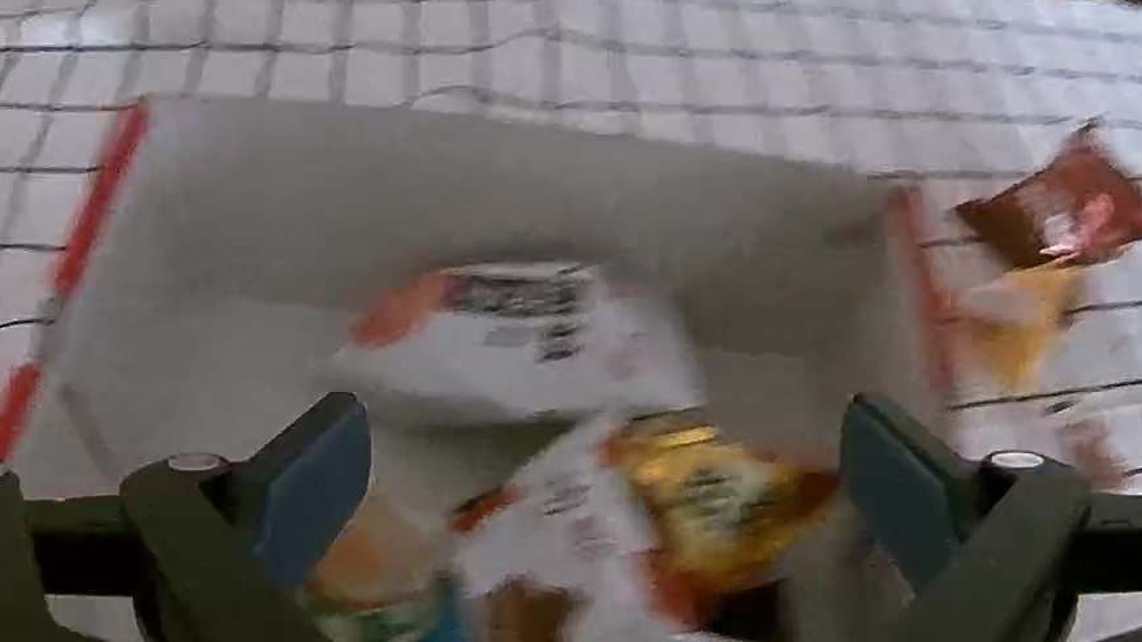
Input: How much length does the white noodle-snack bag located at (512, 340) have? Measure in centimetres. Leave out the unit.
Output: 12
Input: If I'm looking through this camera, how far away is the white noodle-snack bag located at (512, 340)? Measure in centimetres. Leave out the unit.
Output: 33
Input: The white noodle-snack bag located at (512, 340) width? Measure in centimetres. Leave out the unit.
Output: 5
